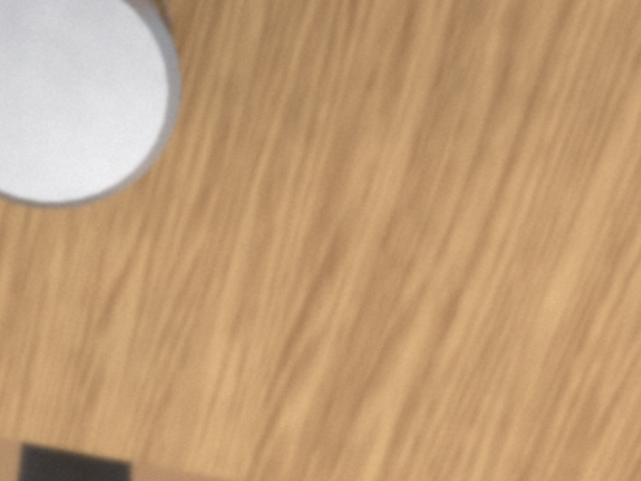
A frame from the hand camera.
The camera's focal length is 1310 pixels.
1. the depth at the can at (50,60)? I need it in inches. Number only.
14.4
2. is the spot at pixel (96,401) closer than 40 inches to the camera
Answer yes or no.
yes
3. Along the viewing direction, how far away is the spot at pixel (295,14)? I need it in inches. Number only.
19.0
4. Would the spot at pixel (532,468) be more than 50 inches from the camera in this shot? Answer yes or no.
no
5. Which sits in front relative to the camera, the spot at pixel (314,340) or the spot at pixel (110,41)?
spot at pixel (110,41)
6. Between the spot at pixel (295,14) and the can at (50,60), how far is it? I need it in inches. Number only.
5.4
